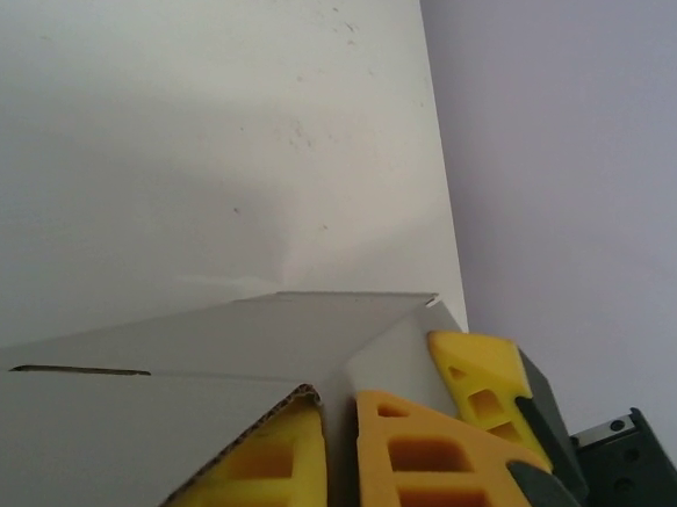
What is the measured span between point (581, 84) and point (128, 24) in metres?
0.563

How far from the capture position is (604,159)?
0.594 meters

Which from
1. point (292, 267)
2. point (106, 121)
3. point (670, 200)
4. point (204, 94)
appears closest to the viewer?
point (106, 121)

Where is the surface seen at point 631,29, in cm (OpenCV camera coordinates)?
(35.7, -27.3, 54.8)

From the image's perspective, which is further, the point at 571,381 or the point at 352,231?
the point at 571,381

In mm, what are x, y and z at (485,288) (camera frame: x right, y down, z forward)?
(229, 54, 712)

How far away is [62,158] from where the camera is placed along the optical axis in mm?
197

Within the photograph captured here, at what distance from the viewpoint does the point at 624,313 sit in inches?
24.66

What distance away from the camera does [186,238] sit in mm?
253

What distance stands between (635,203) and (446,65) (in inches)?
12.53

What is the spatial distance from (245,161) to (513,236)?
0.493m

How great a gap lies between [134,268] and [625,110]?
1.994 ft

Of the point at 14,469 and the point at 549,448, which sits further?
the point at 549,448

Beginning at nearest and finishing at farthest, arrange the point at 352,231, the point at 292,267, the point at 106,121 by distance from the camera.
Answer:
the point at 106,121
the point at 292,267
the point at 352,231

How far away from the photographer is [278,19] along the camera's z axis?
13.39 inches

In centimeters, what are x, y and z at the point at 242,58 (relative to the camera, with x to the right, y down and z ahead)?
(-6.5, -13.2, 30.2)

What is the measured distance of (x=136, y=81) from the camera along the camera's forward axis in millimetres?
231

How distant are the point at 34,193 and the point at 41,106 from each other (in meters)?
0.038

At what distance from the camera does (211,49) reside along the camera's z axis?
0.917 ft

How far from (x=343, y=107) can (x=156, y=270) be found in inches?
9.86

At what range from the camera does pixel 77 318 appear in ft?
0.651

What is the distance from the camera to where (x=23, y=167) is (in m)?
0.184

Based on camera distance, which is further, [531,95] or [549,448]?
[531,95]
